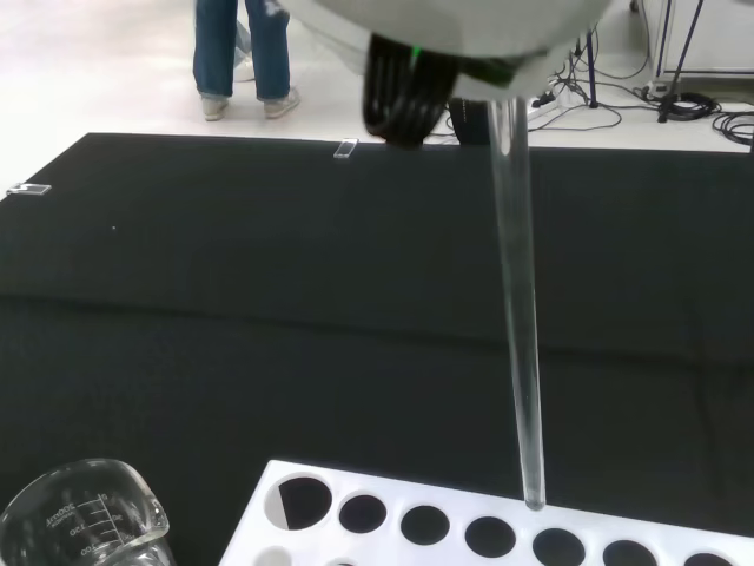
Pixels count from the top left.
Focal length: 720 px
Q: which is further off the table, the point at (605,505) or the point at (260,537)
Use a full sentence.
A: Of the point at (605,505) and the point at (260,537), the point at (260,537) is higher.
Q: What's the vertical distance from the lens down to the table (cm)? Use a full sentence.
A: The lens's height over the table is 36.6 centimeters.
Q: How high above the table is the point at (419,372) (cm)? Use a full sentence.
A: Measured up from the table, the point at (419,372) is at 0.0 centimeters.
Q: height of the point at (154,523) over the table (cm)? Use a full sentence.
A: The point at (154,523) is 9.0 centimeters above the table.
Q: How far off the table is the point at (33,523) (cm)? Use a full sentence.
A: Measured up from the table, the point at (33,523) is at 8.3 centimeters.
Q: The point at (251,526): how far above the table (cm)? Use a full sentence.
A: Relative to the table, the height of the point at (251,526) is 8.9 centimeters.
